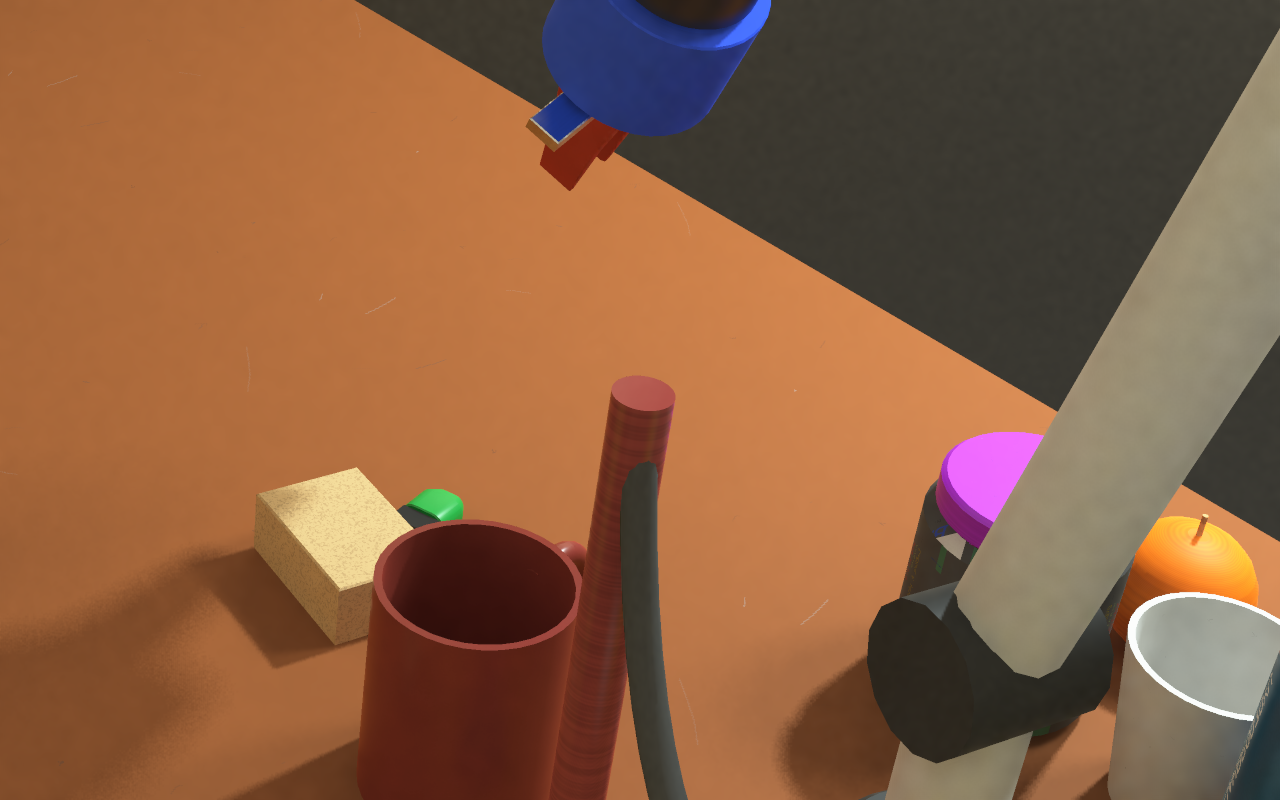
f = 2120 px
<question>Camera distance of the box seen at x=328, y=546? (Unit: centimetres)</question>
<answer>86.4</answer>
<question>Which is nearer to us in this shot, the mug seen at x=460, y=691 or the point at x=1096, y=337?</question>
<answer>mug seen at x=460, y=691</answer>
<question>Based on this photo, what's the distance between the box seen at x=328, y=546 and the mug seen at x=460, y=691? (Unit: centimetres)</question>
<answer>15.2</answer>
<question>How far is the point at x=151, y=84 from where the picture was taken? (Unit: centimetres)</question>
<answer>126.5</answer>
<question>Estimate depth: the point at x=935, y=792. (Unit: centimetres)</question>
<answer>71.5</answer>
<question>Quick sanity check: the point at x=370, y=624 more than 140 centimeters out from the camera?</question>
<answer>nope</answer>
